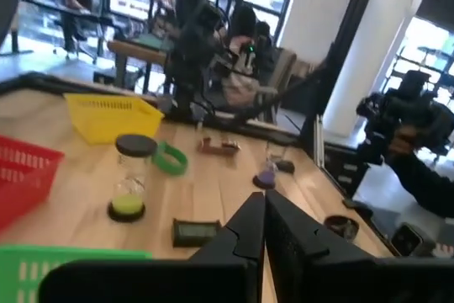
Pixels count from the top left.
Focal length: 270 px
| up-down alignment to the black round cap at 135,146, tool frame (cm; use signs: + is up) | -4.0 |
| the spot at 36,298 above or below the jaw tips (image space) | below |
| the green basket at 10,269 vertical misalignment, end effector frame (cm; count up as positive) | -9.3 |
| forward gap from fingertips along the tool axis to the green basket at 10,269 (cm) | 6.1 |
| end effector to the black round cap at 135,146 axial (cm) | 19.2 |
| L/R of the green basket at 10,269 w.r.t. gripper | left |
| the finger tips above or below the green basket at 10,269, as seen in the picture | above |
